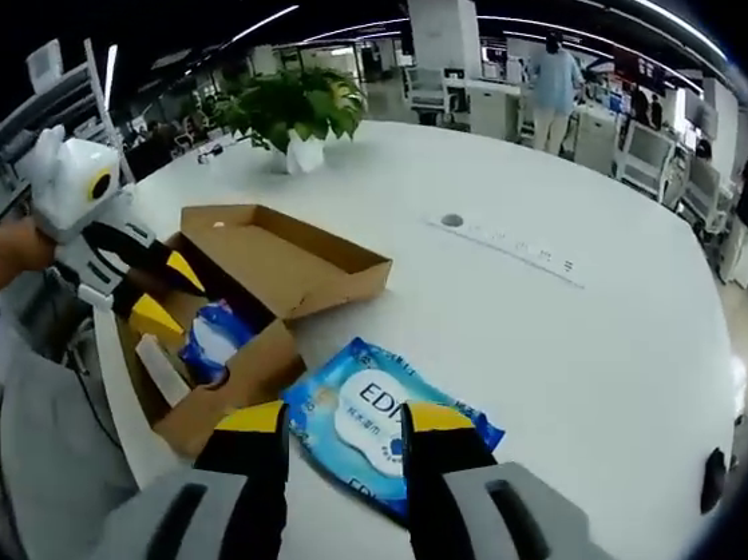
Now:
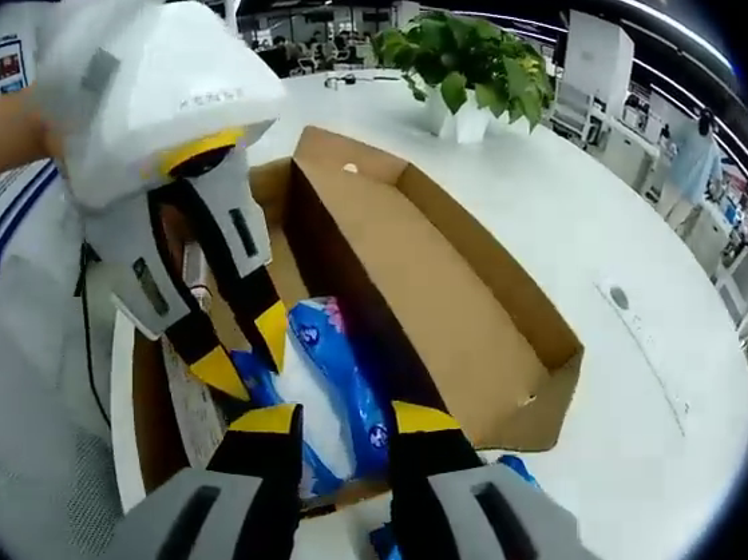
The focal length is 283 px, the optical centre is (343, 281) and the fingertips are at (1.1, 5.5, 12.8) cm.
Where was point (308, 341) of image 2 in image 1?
[212, 319]
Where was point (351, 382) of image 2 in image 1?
[240, 332]
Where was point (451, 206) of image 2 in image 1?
[290, 222]
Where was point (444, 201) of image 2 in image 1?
[285, 220]
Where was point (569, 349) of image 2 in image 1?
[374, 262]
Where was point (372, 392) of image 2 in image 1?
[250, 332]
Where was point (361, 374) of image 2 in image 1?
[244, 327]
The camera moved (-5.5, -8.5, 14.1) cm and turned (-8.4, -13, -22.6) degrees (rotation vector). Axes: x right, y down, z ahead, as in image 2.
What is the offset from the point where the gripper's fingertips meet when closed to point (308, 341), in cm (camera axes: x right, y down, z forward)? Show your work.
Same point in image 1: (212, 319)
Lens distortion: small
With the camera's turn undone = (212, 319) rotated by (8.4, 13, 22.6) degrees = (286, 240)
Disparity in y = 240 - 341 = -101 px
Pixels from centre = 240 - 281 = -41 px
Depth = (focal length * move down - pixels from centre * move ahead) / disparity = (283 * (-8.5) - (-41) * 14.1) / (-101) = (-2405.5 - (-578.1)) / (-101) = -1827.4 / (-101) = 18.1 cm
Right of the camera ~ -2.3 cm
Down from the camera ~ 4.0 cm
Offset = (right, down, depth) - fingertips = (-2.3, 4.0, 18.1) - (1.1, 5.5, 12.8) = (-3.4, -1.5, 5.3) cm
Between the fingers? no
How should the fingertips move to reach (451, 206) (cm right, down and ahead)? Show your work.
Same point in image 1: (290, 222)
Lens distortion: too large to triangulate
Depth ~ 28.3 cm
Right of the camera ~ 11.7 cm
Down from the camera ~ -8.1 cm
Offset = (right, down, depth) - fingertips = (11.7, -8.1, 28.3) - (1.1, 5.5, 12.8) = (10.6, -13.6, 15.5) cm
Between the fingers? no
